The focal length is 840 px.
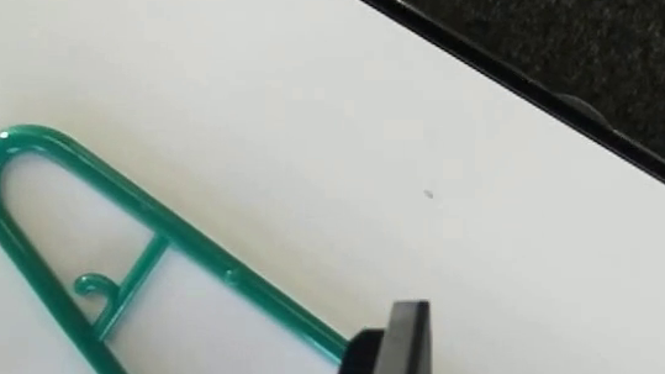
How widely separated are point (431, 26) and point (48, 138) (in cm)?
12.6

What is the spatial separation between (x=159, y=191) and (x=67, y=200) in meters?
0.031

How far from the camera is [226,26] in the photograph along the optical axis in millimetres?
269

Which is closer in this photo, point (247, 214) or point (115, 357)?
point (247, 214)

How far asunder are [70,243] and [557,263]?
16.2 cm

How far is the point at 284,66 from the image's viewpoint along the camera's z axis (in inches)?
10.53

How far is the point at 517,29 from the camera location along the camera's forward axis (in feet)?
3.188

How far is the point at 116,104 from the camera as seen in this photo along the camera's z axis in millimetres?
285

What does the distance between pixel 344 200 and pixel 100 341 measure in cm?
10.1

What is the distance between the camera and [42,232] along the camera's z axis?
303 millimetres

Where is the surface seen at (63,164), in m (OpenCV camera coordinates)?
(-0.083, -0.007, 0.291)

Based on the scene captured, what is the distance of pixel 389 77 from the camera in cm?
26.0

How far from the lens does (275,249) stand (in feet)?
0.936

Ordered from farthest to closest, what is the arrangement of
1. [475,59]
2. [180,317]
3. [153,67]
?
[180,317]
[153,67]
[475,59]

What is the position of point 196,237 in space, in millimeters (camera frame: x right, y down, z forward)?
(-42, 17, 285)

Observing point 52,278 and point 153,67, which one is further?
point 52,278

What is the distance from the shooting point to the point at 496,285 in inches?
10.64
